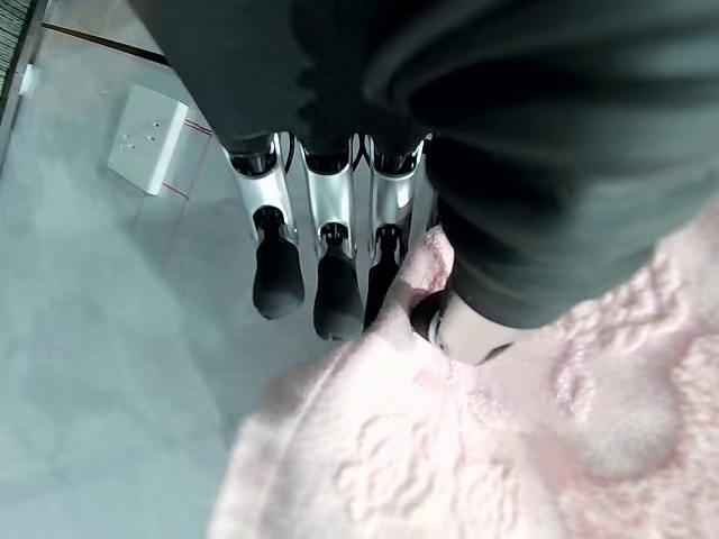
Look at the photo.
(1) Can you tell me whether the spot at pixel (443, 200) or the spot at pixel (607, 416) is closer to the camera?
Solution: The spot at pixel (443, 200) is closest.
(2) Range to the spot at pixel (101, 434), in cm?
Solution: The spot at pixel (101, 434) sits about 34.8 centimeters away.
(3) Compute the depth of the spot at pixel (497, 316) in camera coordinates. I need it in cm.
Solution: I'd say 8.1 centimeters.
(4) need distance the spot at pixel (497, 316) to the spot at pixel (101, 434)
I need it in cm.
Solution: 41.9 centimeters
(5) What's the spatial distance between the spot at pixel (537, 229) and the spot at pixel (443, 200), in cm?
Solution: Estimated: 2.2 centimeters.
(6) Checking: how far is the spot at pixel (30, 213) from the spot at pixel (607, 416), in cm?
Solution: 60.7 centimeters
